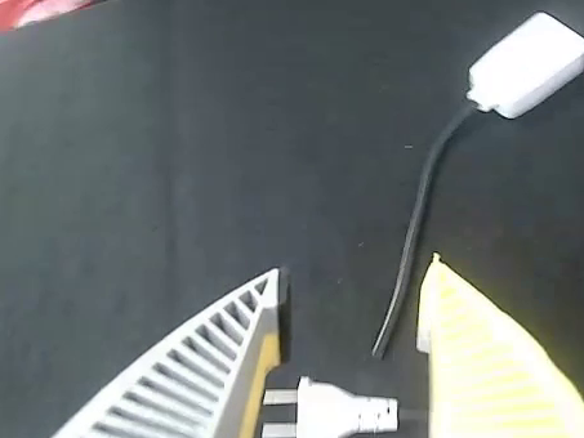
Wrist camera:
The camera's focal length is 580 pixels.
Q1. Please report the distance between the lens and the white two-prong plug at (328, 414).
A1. The white two-prong plug at (328, 414) sits about 22.8 cm away.

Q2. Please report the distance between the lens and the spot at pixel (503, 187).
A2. The spot at pixel (503, 187) sits about 26.0 cm away.

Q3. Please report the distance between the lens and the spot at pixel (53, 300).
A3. The spot at pixel (53, 300) sits about 28.9 cm away.

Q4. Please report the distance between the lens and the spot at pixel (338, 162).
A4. The spot at pixel (338, 162) sits about 28.5 cm away.

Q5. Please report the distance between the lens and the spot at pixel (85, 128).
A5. The spot at pixel (85, 128) sits about 33.1 cm away.

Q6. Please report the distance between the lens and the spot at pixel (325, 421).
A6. The spot at pixel (325, 421) sits about 22.7 cm away.

